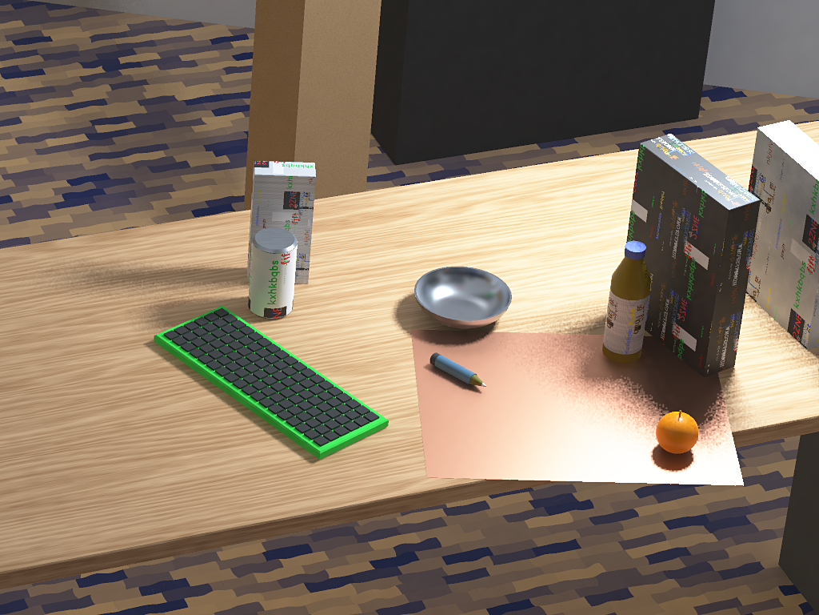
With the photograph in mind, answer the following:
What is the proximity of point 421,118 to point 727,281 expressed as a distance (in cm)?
234.1

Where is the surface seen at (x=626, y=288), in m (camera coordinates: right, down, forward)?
(0.312, -0.027, 5.006)

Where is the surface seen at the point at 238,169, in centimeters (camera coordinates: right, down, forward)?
(-35.5, -28.7, 723.8)

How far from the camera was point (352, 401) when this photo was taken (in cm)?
491.5

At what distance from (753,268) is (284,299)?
71.3 centimetres

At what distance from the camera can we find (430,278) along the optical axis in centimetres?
517.1

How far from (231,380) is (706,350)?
2.264 feet

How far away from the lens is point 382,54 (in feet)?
23.808

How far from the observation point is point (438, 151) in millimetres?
7319

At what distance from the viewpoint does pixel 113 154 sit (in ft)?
23.786

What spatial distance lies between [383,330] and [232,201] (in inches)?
81.70

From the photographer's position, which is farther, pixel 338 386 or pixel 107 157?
pixel 107 157

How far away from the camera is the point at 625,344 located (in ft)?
16.596

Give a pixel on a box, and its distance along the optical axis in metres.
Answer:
(285, 206), 5.106 metres

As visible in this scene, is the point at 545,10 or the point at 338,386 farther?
the point at 545,10

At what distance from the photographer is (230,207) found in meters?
7.113

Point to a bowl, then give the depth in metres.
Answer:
[462, 296], 5.180 metres

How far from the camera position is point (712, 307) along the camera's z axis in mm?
4995

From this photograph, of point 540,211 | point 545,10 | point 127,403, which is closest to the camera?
point 127,403
